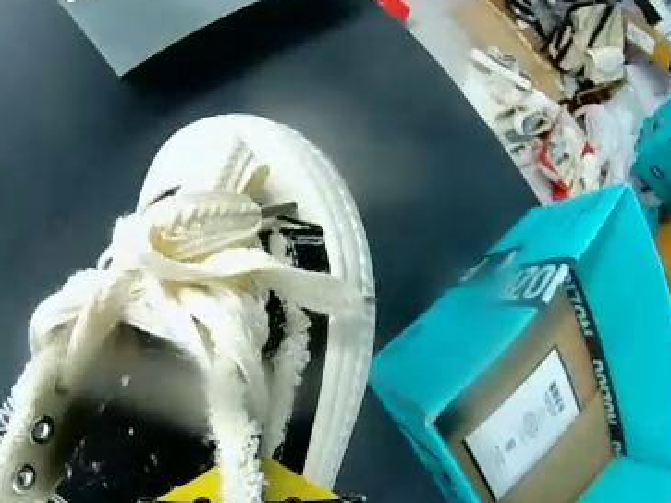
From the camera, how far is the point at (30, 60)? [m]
Looks like 0.339 meters.

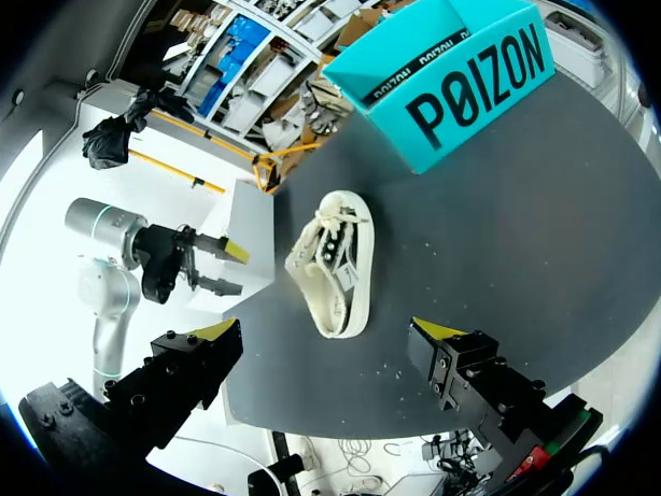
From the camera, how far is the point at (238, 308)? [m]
Looks like 0.668 meters.

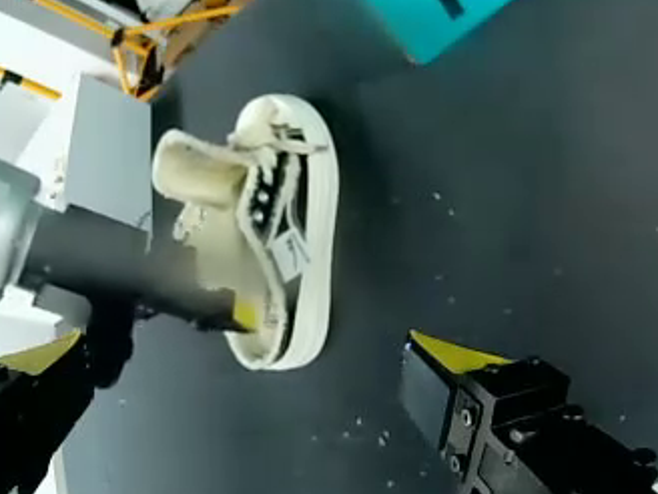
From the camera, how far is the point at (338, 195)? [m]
Looks like 0.383 meters.

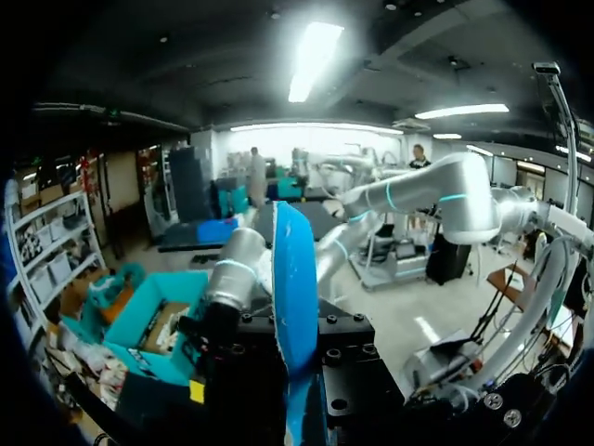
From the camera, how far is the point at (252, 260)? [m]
Looks like 0.390 meters.

